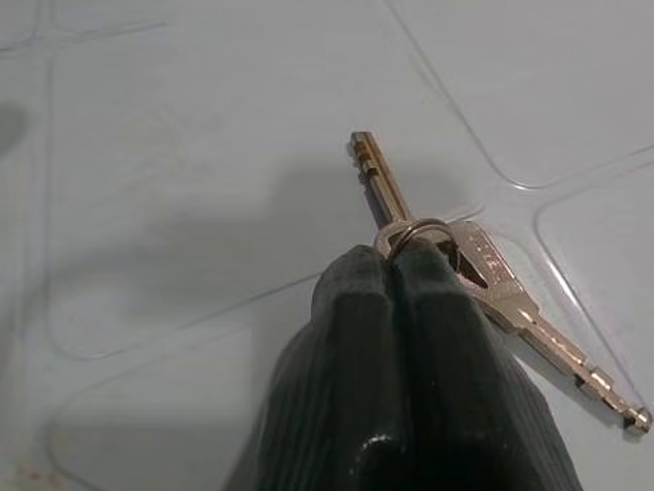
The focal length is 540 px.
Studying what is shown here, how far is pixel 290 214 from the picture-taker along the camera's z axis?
0.121 meters

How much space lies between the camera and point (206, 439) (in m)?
0.093

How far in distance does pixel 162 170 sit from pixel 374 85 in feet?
0.208

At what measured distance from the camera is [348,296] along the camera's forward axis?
0.072m

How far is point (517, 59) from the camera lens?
0.163 meters

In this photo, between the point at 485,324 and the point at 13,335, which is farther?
the point at 13,335

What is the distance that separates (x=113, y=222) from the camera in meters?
0.118

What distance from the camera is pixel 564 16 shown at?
17.9 centimetres

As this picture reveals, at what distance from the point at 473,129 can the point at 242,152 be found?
2.39 inches

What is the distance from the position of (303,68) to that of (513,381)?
0.116m

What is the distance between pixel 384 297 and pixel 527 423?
24 millimetres

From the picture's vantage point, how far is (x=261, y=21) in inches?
6.61

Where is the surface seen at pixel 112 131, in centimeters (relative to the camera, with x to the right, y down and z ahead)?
(-5.4, -2.9, 13.7)

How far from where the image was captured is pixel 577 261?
11.6 centimetres

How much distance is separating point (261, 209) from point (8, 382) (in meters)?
0.058

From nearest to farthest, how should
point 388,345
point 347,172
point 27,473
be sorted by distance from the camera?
point 388,345
point 27,473
point 347,172

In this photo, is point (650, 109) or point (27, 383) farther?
point (650, 109)

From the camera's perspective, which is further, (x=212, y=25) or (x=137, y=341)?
(x=212, y=25)

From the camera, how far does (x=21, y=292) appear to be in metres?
0.106

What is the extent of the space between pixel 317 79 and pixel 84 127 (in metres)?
0.063

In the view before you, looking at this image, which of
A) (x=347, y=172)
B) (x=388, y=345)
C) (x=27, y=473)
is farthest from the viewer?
(x=347, y=172)

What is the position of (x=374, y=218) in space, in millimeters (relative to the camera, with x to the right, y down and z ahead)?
(11, -6, 127)

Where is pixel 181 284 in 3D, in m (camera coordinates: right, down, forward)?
(-0.029, 0.008, 0.108)
